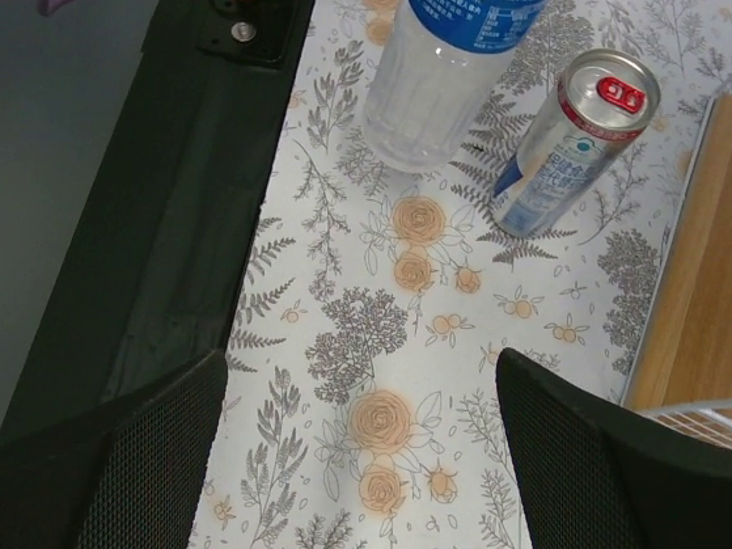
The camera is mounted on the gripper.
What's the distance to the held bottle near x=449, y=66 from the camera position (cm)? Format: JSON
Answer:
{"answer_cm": 25.2}
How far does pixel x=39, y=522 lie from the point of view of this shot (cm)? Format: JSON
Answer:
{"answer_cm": 6.4}
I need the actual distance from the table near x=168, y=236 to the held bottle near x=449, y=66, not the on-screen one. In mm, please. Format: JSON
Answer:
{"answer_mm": 223}
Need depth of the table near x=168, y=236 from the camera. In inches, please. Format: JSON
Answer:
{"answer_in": 14.3}
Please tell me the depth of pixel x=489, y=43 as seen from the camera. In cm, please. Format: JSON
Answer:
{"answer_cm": 23.6}
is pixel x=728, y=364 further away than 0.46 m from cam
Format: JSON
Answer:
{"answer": false}
